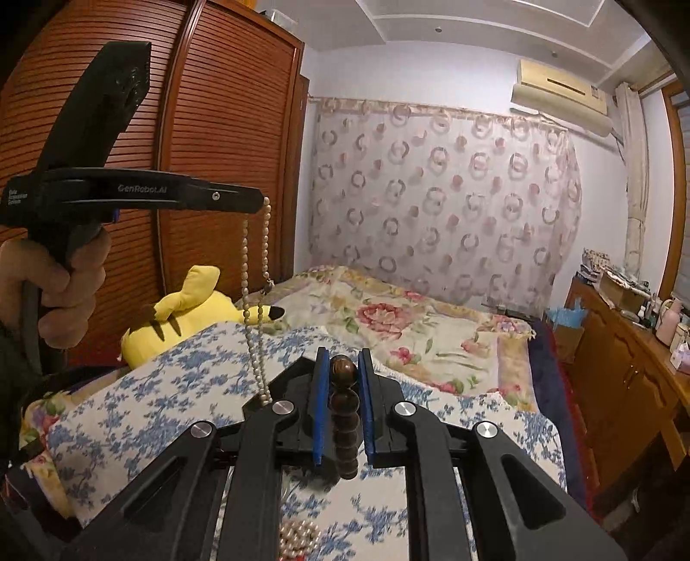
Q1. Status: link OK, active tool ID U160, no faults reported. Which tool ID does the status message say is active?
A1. The active tool ID is U160.

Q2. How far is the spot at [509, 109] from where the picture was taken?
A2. 1382 millimetres

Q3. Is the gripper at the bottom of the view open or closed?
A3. It is nearly closed, with its fingers pinched around something.

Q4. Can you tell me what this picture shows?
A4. It shows a bedroom with a flowery bed, a yellow plush toy and wooden furniture, with a gripper at the bottom by some dark brown beads and a hand-held device at the left with a string of pearly beads.

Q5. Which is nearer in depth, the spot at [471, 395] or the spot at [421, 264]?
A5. the spot at [471, 395]

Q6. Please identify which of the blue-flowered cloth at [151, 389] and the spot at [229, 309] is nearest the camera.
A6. the blue-flowered cloth at [151, 389]

